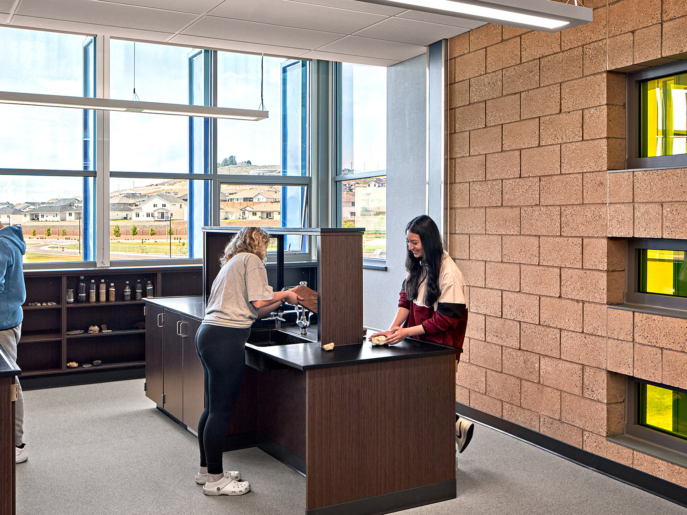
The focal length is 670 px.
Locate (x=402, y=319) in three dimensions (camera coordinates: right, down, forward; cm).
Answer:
(34, 37, 398)

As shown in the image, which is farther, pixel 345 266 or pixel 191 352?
pixel 191 352

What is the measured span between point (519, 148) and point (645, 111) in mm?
839

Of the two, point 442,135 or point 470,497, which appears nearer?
point 470,497

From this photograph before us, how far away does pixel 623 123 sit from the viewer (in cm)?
395

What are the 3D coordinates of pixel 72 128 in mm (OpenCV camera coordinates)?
(-2687, -1278, 6438)

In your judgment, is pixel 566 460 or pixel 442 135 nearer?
pixel 566 460

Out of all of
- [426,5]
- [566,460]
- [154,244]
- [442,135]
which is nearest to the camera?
[426,5]

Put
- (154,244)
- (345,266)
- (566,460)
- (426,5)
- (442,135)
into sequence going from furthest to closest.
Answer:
(154,244)
(442,135)
(566,460)
(345,266)
(426,5)

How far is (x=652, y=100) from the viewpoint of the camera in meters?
3.88

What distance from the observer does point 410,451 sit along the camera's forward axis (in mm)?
3410

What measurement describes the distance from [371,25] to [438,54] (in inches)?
27.6

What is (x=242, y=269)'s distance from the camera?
3.41m

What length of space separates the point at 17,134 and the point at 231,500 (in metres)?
4.48

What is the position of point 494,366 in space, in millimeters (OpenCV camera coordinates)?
(1068, 770, 4829)

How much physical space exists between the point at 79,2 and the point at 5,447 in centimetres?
295

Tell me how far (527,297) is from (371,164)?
3123 mm

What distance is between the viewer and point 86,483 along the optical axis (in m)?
3.68

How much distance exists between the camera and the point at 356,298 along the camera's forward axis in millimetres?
3539

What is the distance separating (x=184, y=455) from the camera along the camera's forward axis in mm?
4170

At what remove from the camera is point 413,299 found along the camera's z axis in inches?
153

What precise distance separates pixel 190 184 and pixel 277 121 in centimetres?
130

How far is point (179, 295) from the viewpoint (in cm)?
676
